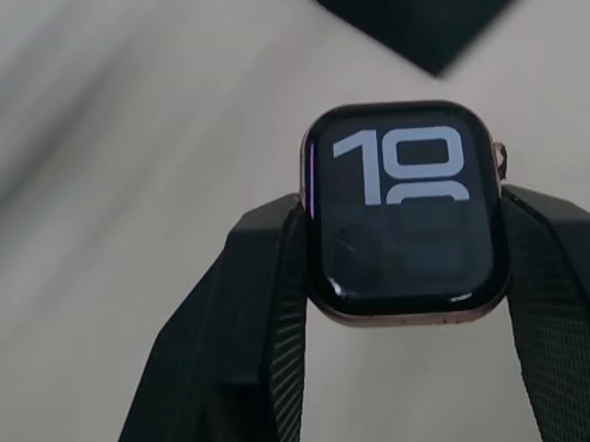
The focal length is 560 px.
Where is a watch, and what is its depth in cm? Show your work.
Pixel: (397, 178)
Edges: (308, 215), (501, 210)
Apparent size = sqrt((501 - 308)^2 + (215 - 210)^2) = 193 px
Actual size: about 3.2 cm
Depth = focal length * actual size / apparent size = 560 * 3.2 / 193 = 9.3 cm
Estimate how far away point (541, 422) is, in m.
0.08
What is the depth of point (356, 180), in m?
0.10
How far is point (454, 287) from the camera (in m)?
0.09
